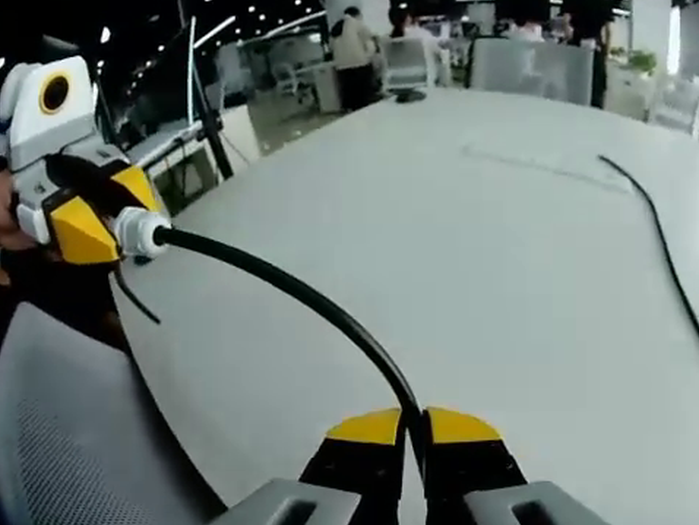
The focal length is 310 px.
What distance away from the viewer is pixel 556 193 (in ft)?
1.165

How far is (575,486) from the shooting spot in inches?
4.61

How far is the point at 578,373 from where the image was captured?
0.575 ft

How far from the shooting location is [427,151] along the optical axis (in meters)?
0.535

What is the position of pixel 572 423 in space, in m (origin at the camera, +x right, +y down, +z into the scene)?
(0.148, 0.115, 0.150)

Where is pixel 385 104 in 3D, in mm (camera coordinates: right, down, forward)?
(101, -515, 910)

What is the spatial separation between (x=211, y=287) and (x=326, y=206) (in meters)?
0.198

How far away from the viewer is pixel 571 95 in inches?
28.48

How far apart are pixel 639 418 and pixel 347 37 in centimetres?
371.9

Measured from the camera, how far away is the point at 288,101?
4587 millimetres

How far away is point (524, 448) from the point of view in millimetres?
152

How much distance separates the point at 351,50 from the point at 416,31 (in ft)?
2.979

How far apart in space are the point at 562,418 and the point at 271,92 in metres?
5.681

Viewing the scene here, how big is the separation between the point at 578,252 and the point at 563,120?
0.567 m

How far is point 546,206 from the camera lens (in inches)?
13.28

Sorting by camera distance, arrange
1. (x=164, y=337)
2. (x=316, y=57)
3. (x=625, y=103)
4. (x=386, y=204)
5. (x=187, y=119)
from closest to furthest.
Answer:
(x=164, y=337)
(x=386, y=204)
(x=187, y=119)
(x=625, y=103)
(x=316, y=57)

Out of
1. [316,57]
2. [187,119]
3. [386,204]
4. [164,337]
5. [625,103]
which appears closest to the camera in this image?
[164,337]

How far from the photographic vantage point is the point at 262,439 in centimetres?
20.4

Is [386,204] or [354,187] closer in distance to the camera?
[386,204]

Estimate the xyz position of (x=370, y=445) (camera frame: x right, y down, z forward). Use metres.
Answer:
(0.004, 0.052, 0.077)

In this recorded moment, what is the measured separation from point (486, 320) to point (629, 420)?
0.151 metres

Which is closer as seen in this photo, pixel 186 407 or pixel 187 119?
pixel 186 407

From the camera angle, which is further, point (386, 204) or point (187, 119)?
point (187, 119)
